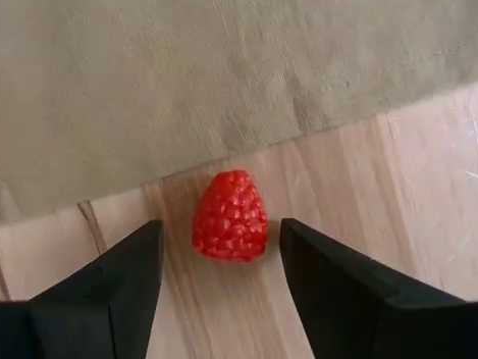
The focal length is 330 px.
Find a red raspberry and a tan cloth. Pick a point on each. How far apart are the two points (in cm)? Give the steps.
Red raspberry: pixel (231, 216), depth ≈ 9.8 cm
Tan cloth: pixel (168, 84), depth ≈ 11.4 cm
Difference across the image ≈ 4.8 cm
Depth difference = 11.4 - 9.8 = 1.6 cm
Total distance = √(difference across the image² + depth difference²) = √(4.8² + 1.6²) = 5.1 cm
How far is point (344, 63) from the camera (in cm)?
11.2
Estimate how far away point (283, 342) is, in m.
0.117
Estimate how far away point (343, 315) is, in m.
0.070
